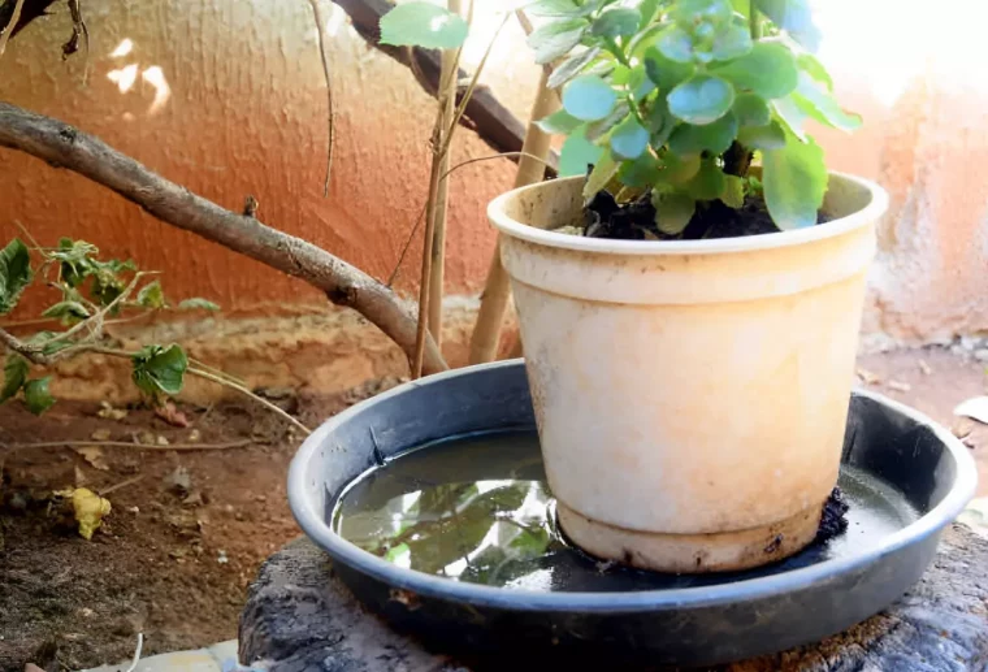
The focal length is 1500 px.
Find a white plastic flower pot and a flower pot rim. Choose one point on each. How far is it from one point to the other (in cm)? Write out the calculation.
White plastic flower pot: at (688, 376), depth ≈ 63.9 cm
Flower pot rim: at (687, 245), depth ≈ 61.5 cm
Offset across the image ≈ 5.5 cm
Depth offset = 63.9 - 61.5 = 2.4 cm
Total distance = √(offset across the image² + depth offset²) = √(5.5² + 2.4²) = 6.0 cm
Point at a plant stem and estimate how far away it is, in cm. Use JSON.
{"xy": [430, 239], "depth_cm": 97.6}
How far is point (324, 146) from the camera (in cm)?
136.3
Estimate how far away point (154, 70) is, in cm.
129.4
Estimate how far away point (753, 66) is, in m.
0.61
